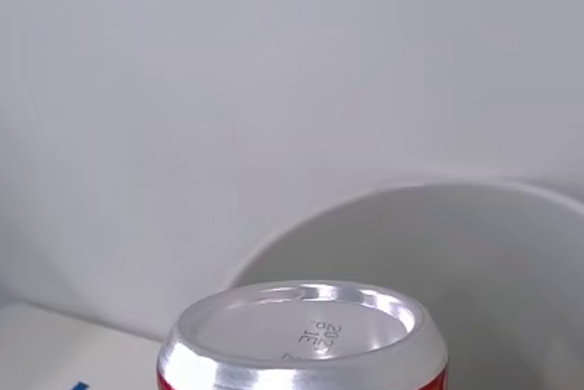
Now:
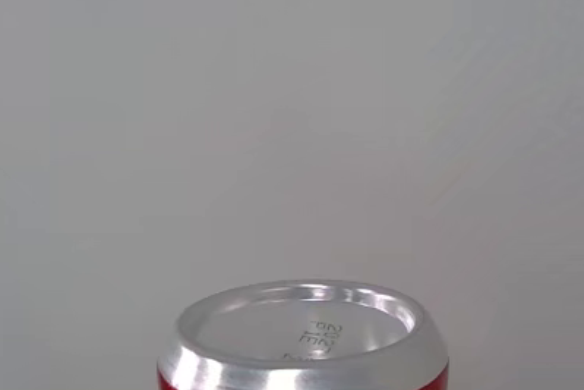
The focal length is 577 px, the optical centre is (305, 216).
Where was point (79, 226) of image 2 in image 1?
[173, 21]
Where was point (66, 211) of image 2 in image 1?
[164, 12]
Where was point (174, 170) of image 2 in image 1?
out of view
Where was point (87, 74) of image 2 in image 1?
out of view
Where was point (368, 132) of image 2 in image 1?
out of view
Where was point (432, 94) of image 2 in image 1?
out of view
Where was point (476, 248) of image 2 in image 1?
out of view
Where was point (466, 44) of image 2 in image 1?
out of view
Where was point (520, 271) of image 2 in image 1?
out of view
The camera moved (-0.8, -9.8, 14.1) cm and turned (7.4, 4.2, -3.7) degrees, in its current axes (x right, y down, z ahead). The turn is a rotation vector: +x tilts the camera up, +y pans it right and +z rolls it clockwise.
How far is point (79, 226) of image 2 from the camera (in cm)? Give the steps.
Same point in image 1: (173, 21)
Lens distortion: small
With the camera's turn undone = (173, 21) rotated by (-7.4, -4.2, 3.7) degrees = (144, 89)
Parallax in y = 89 - 226 = -137 px
Pixels from centre = 89 - 216 = -127 px
Depth = (focal length * move down - pixels from centre * move ahead) / parallax = (577 * (-9.8) - (-127) * 14.1) / (-137) = (-5654.6 - (-1790.7)) / (-137) = -3863.9 / (-137) = 28.2 cm
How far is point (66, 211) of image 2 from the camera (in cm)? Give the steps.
Same point in image 1: (164, 12)
Lens distortion: small
With the camera's turn undone = (164, 12) rotated by (-7.4, -4.2, 3.7) degrees = (135, 80)
Parallax in y = 80 - 211 = -131 px
Pixels from centre = 80 - 216 = -136 px
Depth = (focal length * move down - pixels from centre * move ahead) / parallax = (577 * (-9.8) - (-136) * 14.1) / (-131) = (-5654.6 - (-1917.6)) / (-131) = -3737 / (-131) = 28.5 cm
